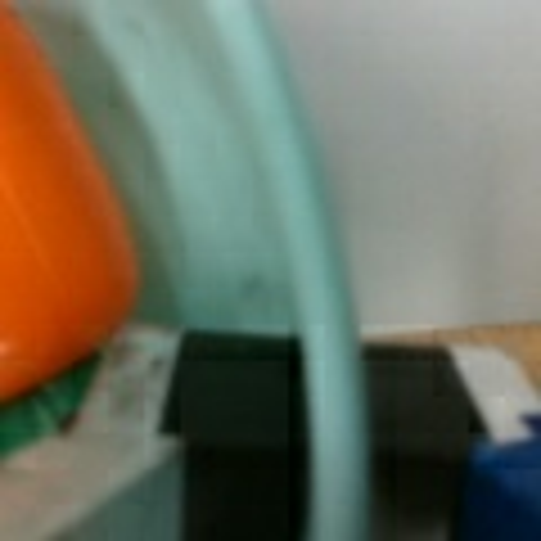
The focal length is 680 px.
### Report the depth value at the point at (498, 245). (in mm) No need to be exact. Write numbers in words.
two hundred forty-eight millimetres

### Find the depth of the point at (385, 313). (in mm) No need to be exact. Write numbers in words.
two hundred fifty-three millimetres

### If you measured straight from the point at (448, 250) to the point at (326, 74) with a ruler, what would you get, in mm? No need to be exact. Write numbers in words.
seventy-five millimetres

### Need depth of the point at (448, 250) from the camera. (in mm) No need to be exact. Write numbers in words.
two hundred forty-seven millimetres

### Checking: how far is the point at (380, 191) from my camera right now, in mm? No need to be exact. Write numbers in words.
two hundred forty millimetres

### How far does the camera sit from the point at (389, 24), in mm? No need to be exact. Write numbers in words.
two hundred twenty-three millimetres

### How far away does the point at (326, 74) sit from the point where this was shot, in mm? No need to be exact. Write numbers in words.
two hundred twenty-seven millimetres

